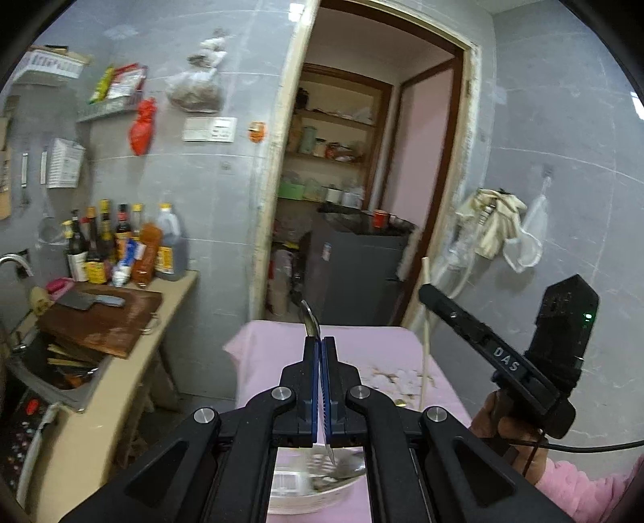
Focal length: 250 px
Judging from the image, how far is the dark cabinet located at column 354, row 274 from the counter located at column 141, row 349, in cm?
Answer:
112 cm
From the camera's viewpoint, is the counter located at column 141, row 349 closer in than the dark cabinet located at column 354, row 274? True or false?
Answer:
true
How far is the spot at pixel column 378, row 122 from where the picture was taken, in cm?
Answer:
173 cm
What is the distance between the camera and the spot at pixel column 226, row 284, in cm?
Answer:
88 cm
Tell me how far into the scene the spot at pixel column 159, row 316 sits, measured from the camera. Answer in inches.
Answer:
22 in
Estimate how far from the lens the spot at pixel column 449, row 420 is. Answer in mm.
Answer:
60 mm
